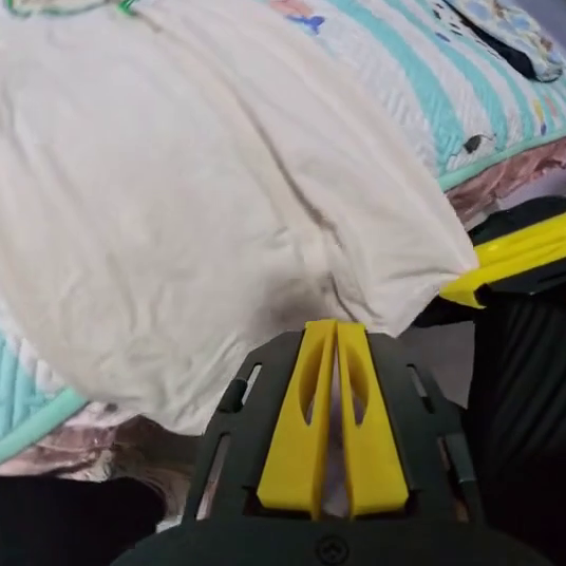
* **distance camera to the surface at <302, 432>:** 7.3 cm
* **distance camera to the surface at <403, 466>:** 5.9 cm
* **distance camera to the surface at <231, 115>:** 18.9 cm
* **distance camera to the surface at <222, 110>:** 18.7 cm
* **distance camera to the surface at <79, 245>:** 16.4 cm
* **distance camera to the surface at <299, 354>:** 10.1 cm
